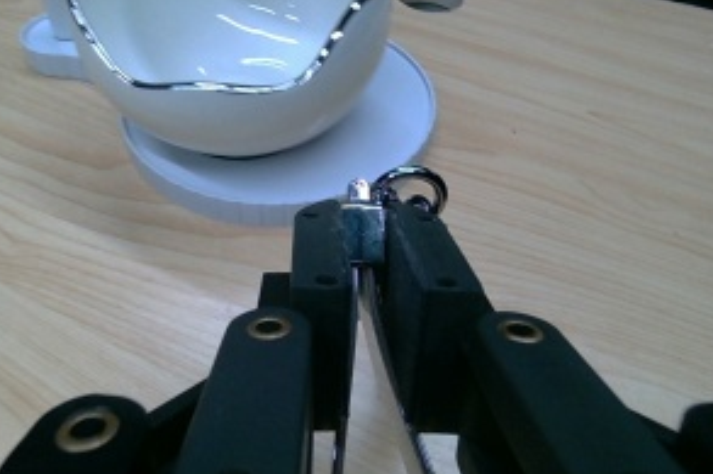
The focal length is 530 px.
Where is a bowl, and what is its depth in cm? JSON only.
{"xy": [232, 27], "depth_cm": 27.3}
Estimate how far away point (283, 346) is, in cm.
6.7
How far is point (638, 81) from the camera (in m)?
0.326
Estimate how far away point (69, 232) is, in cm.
23.9
